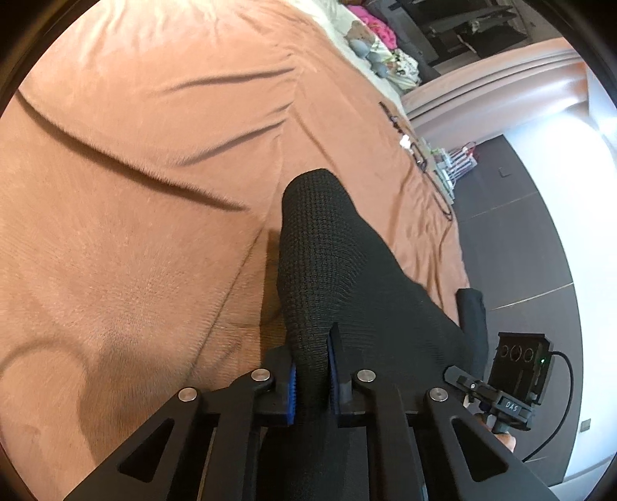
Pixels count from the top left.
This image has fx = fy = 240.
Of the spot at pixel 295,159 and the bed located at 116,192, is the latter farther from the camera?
Nope

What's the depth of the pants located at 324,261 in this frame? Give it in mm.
117 mm

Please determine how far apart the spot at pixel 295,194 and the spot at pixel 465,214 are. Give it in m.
1.719 m

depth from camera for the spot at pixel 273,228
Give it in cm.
15.7 cm

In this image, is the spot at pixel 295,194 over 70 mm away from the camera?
Yep

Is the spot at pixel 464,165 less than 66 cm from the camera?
Nope

